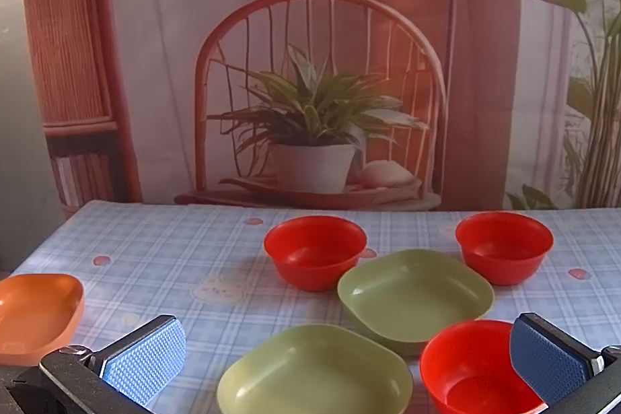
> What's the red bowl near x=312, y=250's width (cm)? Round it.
11
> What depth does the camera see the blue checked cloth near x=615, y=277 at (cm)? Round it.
56
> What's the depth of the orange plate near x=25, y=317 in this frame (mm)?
497
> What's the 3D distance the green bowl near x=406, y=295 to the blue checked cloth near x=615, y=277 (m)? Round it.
0.27
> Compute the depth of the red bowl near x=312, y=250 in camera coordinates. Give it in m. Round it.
0.61
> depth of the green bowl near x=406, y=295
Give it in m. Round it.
0.54
